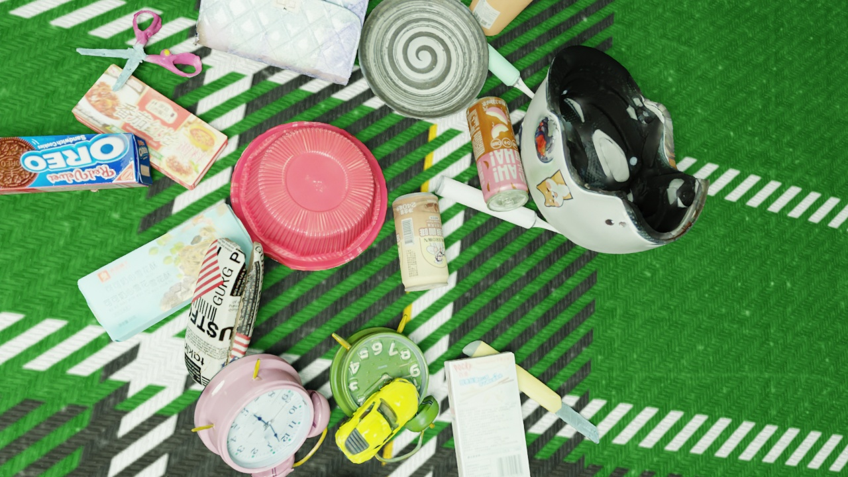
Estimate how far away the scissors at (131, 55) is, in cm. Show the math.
Opposite edges: (77, 48), (201, 70)
Real size across the line of sight: about 14.7 cm
Size in pixels = sqrt((201 - 77)^2 + (70 - 48)^2) = 126 px
Focal length: about 610 px
Distance = focal length * real size / size in pixels = 610 * 14.7 / 126 = 71.2 cm
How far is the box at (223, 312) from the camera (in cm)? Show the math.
Opposite edges: (232, 241), (203, 386)
Real size across the line of sight: about 15.8 cm
Size in pixels = sqrt((232 - 203)^2 + (386 - 241)^2) = 148 px
Distance = focal length * real size / size in pixels = 610 * 15.8 / 148 = 65.1 cm
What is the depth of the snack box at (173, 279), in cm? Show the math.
Opposite edges: (93, 315), (246, 230)
Real size across the line of sight: about 19.2 cm
Size in pixels = sqrt((246 - 93)^2 + (315 - 230)^2) = 175 px
Distance = focal length * real size / size in pixels = 610 * 19.2 / 175 = 66.9 cm
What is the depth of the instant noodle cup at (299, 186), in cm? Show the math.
Opposite edges: (230, 195), (387, 195)
Real size across the line of sight: about 18.8 cm
Size in pixels = 387 - 230 = 157 px
Distance = focal length * real size / size in pixels = 610 * 18.8 / 157 = 73.0 cm
